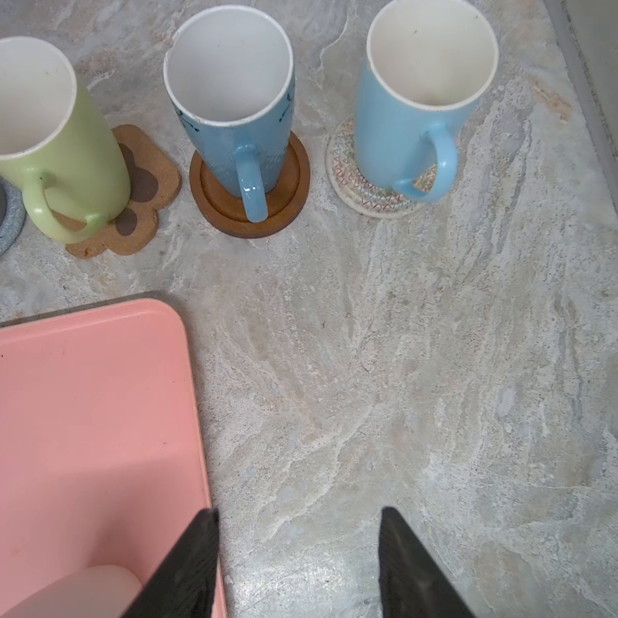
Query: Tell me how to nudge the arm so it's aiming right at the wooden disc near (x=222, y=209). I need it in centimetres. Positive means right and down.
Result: [-5.7, -3.4]
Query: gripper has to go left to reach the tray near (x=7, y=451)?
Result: yes
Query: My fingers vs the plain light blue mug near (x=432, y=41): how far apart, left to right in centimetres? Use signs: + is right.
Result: +10.4
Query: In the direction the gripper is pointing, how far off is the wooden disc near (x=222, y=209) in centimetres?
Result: 26.6
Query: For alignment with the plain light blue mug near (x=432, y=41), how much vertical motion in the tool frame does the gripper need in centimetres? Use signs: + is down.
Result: -14.5
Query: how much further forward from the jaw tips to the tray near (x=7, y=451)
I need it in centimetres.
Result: 15.5
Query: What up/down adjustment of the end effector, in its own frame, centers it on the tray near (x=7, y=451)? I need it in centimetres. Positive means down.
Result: +12.4
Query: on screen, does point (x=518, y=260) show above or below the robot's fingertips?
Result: above
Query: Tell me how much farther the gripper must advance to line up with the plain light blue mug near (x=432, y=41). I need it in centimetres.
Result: 24.6
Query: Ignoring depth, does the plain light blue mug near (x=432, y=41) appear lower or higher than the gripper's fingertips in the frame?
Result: higher
